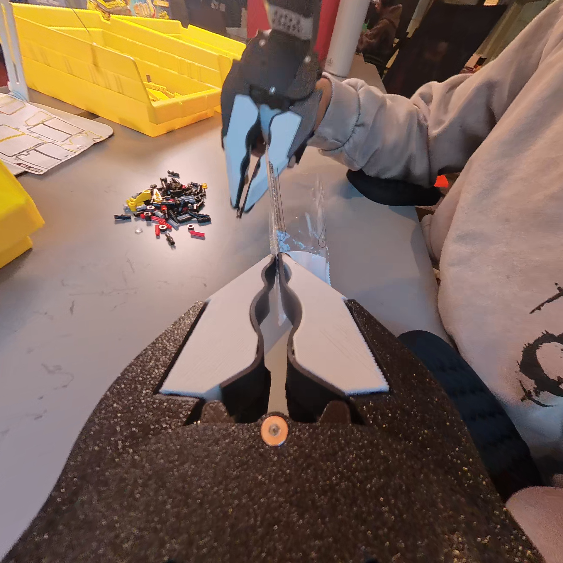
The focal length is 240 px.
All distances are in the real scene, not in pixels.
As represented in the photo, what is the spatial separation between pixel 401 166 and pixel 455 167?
0.084 m

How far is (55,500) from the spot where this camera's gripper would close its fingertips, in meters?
0.129

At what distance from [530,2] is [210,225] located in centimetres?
787.3

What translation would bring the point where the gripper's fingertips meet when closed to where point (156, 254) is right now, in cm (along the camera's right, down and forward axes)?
(-12.9, -1.4, 9.1)

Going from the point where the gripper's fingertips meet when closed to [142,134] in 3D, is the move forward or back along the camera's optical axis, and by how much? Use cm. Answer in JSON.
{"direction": "forward", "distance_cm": 25.1}

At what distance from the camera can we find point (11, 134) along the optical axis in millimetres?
301

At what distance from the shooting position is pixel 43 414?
0.146m

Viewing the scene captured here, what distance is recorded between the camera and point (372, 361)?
7.2cm

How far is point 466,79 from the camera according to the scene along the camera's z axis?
34.5 cm

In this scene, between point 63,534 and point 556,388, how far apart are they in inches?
10.66

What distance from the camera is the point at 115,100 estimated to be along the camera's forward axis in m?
0.376

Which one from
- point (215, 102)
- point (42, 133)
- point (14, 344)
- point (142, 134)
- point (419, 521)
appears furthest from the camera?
point (215, 102)

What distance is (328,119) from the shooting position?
1.007 ft

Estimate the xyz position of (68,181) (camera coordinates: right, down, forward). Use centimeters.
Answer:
(-26.0, -12.2, 28.9)

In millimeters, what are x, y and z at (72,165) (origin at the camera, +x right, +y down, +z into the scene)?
(-274, -152, 310)

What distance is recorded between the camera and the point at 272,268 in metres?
0.126

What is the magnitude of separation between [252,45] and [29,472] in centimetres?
34.9

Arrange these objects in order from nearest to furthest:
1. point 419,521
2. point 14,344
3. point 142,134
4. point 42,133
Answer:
point 419,521, point 14,344, point 42,133, point 142,134

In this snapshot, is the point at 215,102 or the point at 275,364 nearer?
the point at 275,364

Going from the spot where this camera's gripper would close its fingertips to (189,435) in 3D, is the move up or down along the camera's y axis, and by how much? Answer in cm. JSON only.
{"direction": "down", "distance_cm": 4.8}

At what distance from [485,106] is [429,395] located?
440mm

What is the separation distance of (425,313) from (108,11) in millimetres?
824

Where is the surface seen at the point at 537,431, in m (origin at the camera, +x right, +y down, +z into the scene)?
(0.198, 0.116, 0.183)

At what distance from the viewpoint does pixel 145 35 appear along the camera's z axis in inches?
18.63

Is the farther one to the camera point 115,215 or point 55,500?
point 115,215

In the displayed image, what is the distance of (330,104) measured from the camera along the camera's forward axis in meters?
0.295

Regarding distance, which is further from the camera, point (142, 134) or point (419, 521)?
point (142, 134)
